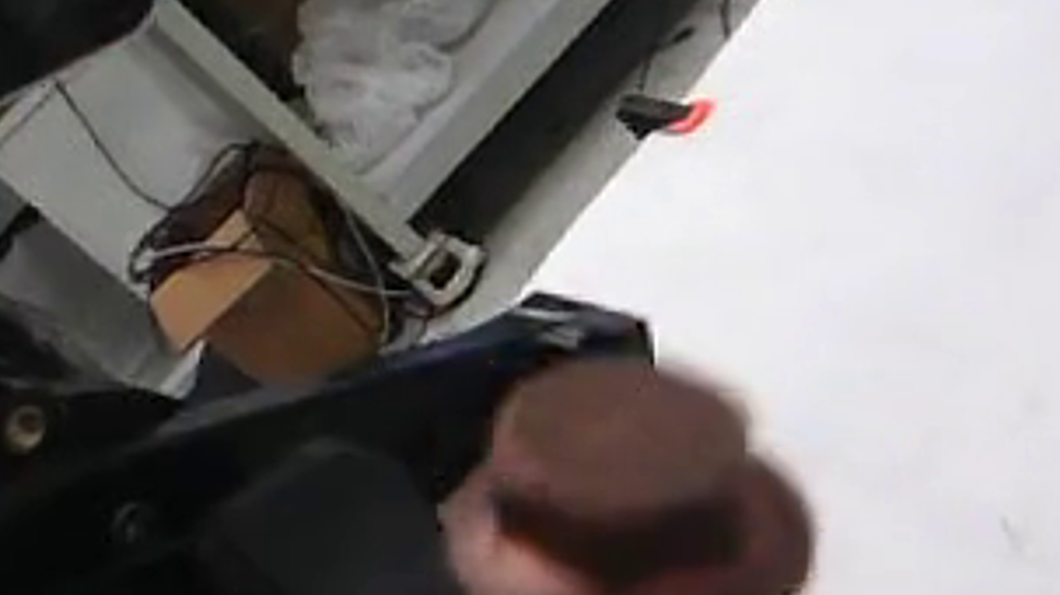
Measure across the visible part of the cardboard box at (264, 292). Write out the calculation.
Real size ≈ 26.7 cm
Edge pixels: (180, 345), (329, 253)
Size in the image = √((329 − 180)² + (345 − 253)²) = 175 px
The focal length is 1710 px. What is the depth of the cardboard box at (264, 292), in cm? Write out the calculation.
Depth = focal length × real size / size in the image = 1710 × 26.7 / 175 = 260.9 cm
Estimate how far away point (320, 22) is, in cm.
275.9
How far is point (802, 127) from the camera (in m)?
0.715
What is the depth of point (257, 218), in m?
2.646
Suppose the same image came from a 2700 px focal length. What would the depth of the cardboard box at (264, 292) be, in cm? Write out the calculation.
Depth = focal length × real size / size in the image = 2700 × 26.7 / 175 = 411.9 cm
